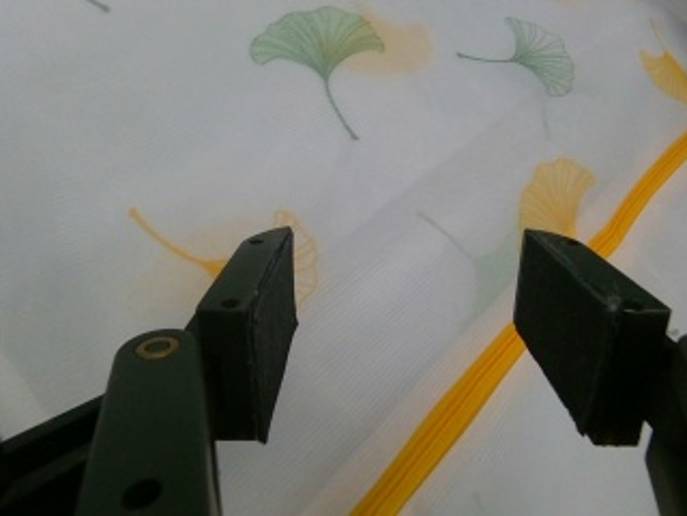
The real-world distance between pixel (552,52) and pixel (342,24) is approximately 11.2 centimeters.
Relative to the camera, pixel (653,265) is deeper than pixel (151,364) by 14.0 centimeters.
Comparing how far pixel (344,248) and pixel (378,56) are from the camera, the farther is pixel (378,56).
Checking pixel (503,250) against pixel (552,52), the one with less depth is pixel (503,250).
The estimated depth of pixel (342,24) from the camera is 19.8 centimeters.
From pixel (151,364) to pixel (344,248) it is 10.6 centimeters.
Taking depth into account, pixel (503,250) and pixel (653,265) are 8.1 centimeters apart.
